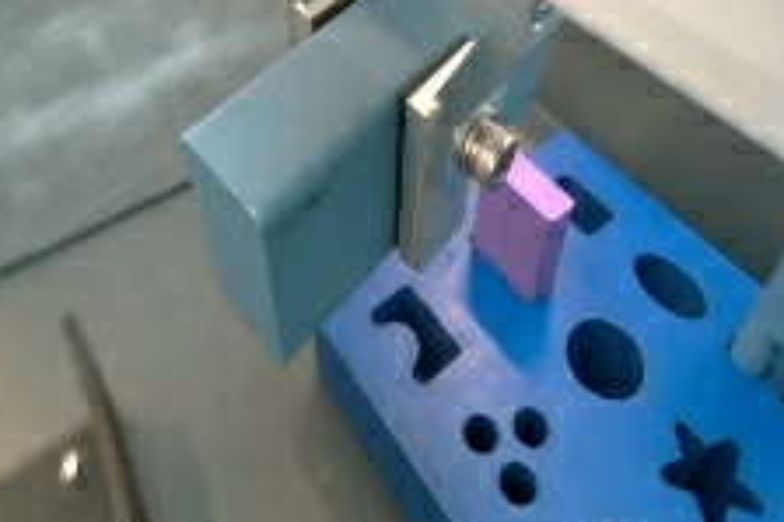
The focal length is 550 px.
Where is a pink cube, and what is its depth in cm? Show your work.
Pixel: (523, 225)
Edge pixels: (495, 262), (564, 193)
Span in pixels = sqrt((564 - 495)^2 + (262 - 193)^2) = 98 px
True span ≈ 5.4 cm
Distance = focal length * true span / span in pixels = 550 * 5.4 / 98 = 30.3 cm
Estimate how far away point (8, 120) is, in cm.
41.6
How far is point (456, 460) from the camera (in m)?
0.276
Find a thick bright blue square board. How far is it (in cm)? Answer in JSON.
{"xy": [607, 429], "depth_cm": 28.3}
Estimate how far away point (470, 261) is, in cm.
34.6
